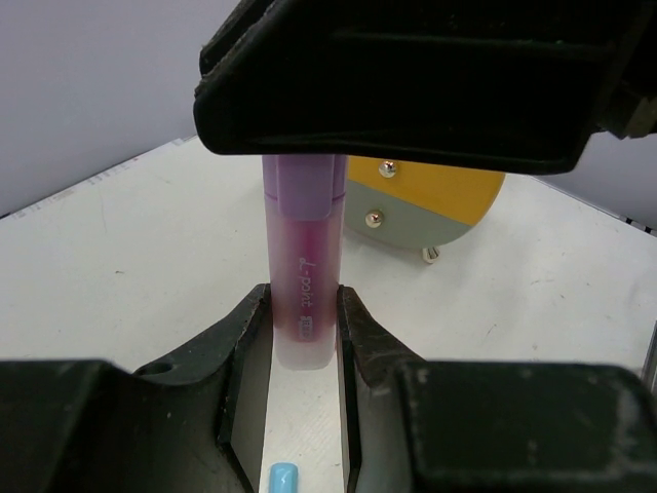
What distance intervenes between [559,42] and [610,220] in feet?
2.284

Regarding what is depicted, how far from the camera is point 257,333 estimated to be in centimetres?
10.3

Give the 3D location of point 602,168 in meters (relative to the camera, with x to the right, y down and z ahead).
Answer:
(0.473, -0.137, 0.670)

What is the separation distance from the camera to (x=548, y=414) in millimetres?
32

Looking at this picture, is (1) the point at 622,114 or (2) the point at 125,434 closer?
(2) the point at 125,434

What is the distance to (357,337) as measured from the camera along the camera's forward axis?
0.095 metres

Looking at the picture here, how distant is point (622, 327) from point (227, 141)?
575 millimetres

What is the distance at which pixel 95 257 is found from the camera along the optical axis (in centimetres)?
49.0

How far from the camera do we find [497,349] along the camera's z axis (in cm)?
45.3

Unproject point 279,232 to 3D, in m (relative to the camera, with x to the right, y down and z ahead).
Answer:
(-0.012, -0.005, 0.119)

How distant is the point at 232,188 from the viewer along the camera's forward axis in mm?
599

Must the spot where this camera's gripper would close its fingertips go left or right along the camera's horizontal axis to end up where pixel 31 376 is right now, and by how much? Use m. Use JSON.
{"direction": "left", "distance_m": 0.019}

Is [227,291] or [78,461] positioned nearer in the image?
[78,461]

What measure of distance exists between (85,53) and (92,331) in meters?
0.355

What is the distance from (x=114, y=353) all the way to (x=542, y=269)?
0.537 metres

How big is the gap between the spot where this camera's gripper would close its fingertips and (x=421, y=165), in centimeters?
31.3

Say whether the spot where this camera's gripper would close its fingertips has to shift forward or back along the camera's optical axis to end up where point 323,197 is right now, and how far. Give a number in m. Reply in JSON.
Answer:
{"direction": "back", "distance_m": 0.040}

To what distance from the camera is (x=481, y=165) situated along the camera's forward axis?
0.089 m

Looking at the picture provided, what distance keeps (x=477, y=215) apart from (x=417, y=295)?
4.87 inches

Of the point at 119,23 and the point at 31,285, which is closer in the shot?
the point at 31,285

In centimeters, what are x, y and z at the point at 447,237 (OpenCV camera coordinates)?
(14.9, -1.5, 47.4)

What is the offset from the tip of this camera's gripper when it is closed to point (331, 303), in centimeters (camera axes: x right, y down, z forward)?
(0.9, 0.1, -1.1)

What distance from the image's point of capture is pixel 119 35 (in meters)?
0.532

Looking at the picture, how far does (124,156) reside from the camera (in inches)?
25.03

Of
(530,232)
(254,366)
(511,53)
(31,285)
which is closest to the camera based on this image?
(511,53)

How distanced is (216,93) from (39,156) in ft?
1.916

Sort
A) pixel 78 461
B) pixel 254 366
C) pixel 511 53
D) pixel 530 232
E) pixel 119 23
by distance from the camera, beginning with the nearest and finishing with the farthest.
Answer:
pixel 78 461, pixel 511 53, pixel 254 366, pixel 119 23, pixel 530 232
